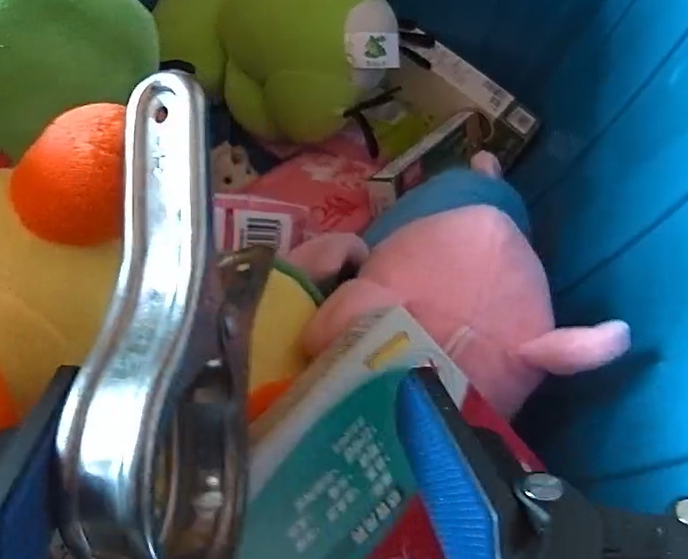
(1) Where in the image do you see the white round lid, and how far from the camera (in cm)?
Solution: No white round lid in view, so I can't say.
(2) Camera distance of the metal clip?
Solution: Roughly 8.6 cm.
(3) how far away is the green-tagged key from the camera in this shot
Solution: I can't find the green-tagged key in this picture.
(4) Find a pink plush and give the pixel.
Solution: (456, 281)
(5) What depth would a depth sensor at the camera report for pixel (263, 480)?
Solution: Roughly 11.8 cm.
